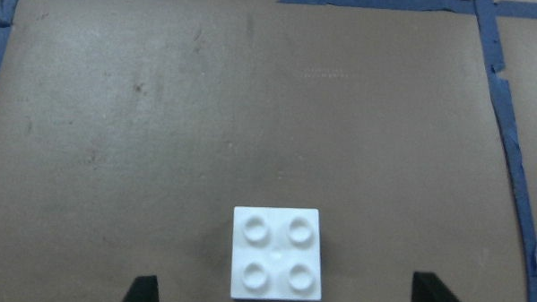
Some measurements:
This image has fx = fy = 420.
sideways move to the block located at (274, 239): 3 mm left
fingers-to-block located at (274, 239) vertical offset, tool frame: 20 mm up
